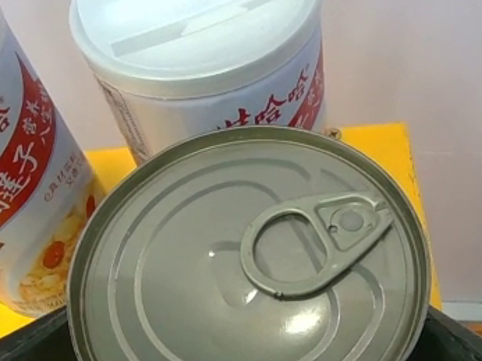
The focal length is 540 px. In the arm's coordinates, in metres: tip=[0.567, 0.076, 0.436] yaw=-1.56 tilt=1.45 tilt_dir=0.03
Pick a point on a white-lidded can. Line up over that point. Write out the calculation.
White-lidded can: pixel (197, 31)
Spot straight below the gripper: (248, 314)
Gap right in the image ≈ -0.006 m
Gap up in the image ≈ 0.048 m
Image right, in the arm's axes = (cos(yaw), sin(yaw)) = (cos(-1.56), sin(-1.56)) = (0.011, -1.000)
Image up, in the arm's axes = (-sin(yaw), cos(yaw)) = (1.000, 0.011)
Move = gap right × image right + gap up × image up = -0.006 × (0.011, -1.000) + 0.048 × (1.000, 0.011) = (0.048, 0.007) m
Target = tip + move = (0.567, 0.076) + (0.048, 0.007) = (0.615, 0.083) m
Length of the move = √(0.048² + 0.007²) = 0.049 m
Lined up before the move (within 0.02 m)? 0.049 ≥ 0.02, so no
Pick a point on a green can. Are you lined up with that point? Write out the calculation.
Green can: pixel (250, 280)
Spot straight below the gripper: (248, 314)
Gap right in the image ≈ 0.006 m
Gap up in the image ≈ -0.011 m (measured parallel to the ground, though from here the point appears above the landing spot)
Image right, in the arm's axes = (cos(yaw), sin(yaw)) = (cos(-1.56), sin(-1.56)) = (0.011, -1.000)
Image up, in the arm's axes = (-sin(yaw), cos(yaw)) = (1.000, 0.011)
Move = gap right × image right + gap up × image up = 0.006 × (0.011, -1.000) + (-0.011) × (1.000, 0.011) = (-0.011, -0.006) m
Target = tip + move = (0.567, 0.076) + (-0.011, -0.006) = (0.556, 0.070) m
Length of the move = √((-0.011)² + (-0.006)²) = 0.013 m
Lined up (within 0.02 m)? 0.013 < 0.02, so yes
